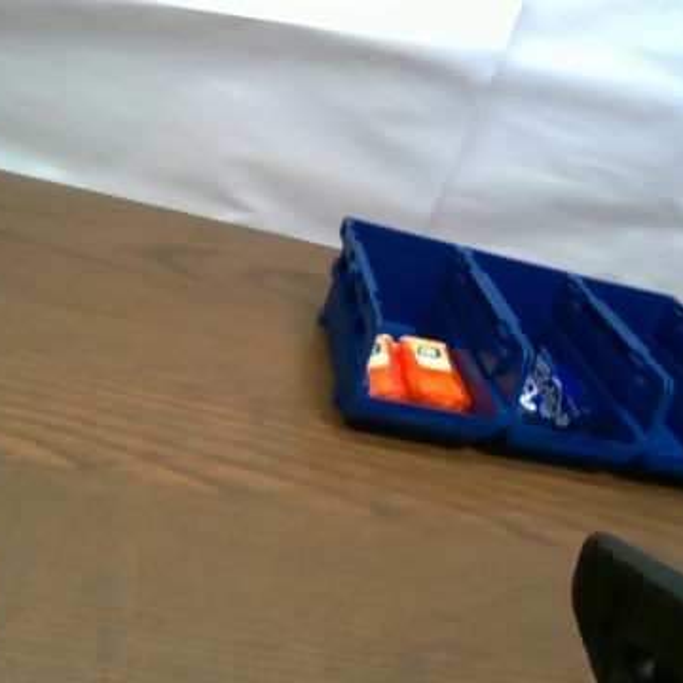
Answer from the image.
how far sideways is the orange box at 424,359 from the tool tip
No need to be exact. right by 3 inches
Still short of the orange box at 424,359 after the jaws advance 6.7 inches straight ahead? Write 1 for yes and 0 for no. 1
